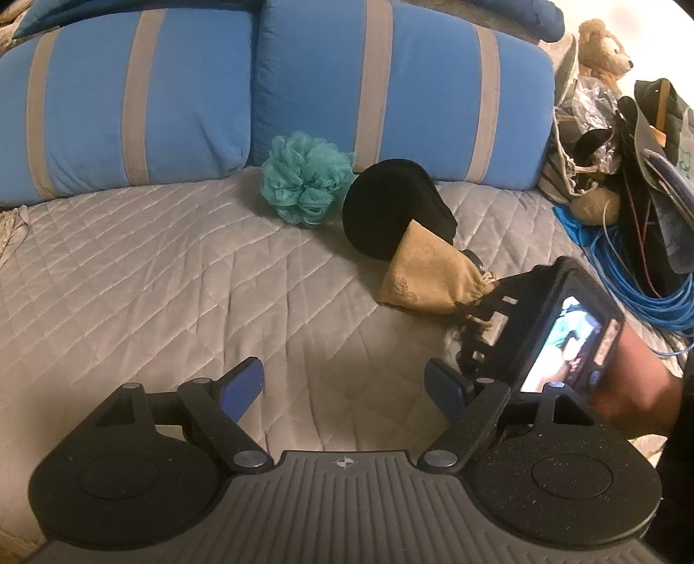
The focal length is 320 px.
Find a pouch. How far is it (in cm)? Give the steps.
Pixel: (429, 277)
Edges: (413, 311), (455, 249)
Span in the image = √((455 − 413)² + (311 − 249)²) = 75 px
Real span ≈ 8.4 cm
Distance from the camera = focal length × real span ÷ span in the image = 320 × 8.4 ÷ 75 = 35.8 cm
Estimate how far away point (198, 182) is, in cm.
47.2
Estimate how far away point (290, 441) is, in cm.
23.3
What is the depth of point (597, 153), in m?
0.468
